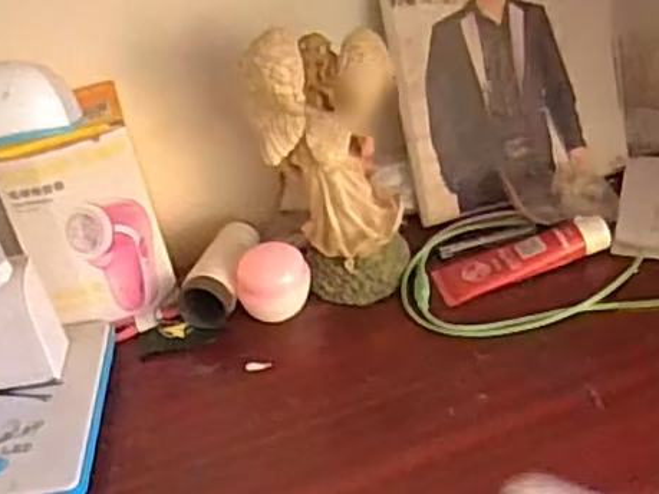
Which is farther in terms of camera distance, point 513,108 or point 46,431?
point 513,108

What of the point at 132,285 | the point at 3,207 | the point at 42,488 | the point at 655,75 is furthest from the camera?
the point at 655,75

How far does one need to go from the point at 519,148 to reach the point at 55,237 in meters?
0.386

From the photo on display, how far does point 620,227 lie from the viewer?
71.2 cm

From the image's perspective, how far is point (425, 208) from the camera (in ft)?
2.461

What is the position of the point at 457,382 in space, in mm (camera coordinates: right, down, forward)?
(88, 94, 604)

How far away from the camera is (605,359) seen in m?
0.598

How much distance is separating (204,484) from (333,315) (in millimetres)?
173

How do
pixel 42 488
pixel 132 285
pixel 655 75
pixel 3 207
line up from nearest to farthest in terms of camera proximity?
pixel 42 488, pixel 3 207, pixel 132 285, pixel 655 75

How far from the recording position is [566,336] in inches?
24.46

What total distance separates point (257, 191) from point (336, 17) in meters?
0.161

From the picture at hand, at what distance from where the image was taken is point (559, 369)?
59.8cm

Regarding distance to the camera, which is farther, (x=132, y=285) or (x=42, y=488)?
(x=132, y=285)

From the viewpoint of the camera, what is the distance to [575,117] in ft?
2.487

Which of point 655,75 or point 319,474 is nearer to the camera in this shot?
point 319,474

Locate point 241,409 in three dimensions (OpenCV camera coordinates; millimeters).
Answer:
(-63, 116, 627)

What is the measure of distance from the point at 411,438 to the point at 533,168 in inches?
11.46

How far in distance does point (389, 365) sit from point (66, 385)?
0.768 ft

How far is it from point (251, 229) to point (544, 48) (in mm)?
290

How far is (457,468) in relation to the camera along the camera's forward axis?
0.551 meters

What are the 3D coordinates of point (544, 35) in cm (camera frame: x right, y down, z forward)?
(18.1, -17.8, 73.3)

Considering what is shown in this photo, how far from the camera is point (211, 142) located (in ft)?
2.428

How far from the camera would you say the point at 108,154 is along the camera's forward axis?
0.625 meters
